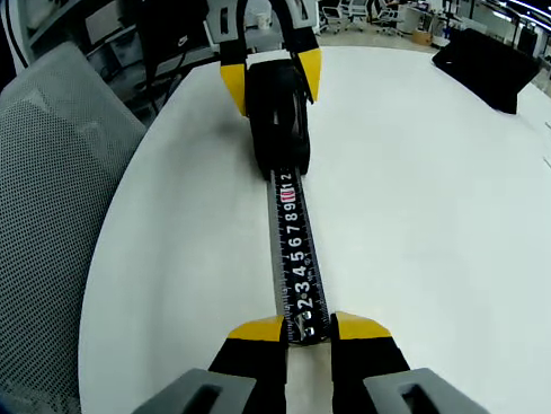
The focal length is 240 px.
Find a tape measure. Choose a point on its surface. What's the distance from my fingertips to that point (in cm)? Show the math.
Where the fingertips would meet: pixel (309, 313), depth ≈ 12.5 cm
Tape measure: pixel (307, 315), depth ≈ 11.8 cm
Forward = object depth - fingertip depth = 11.8 - 12.5 = -0.7 cm
Right of the fingertips ≈ -0.2 cm
Down from the fingertips ≈ -0.2 cm
Distance = sqrt(forward^2 + right^2 + down^2) = sqrt((-0.7)^2 + (-0.2)^2 + (-0.2)^2) = 0.8 cm
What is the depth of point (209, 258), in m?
0.157
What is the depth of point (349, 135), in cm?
23.9
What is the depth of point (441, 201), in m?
0.180
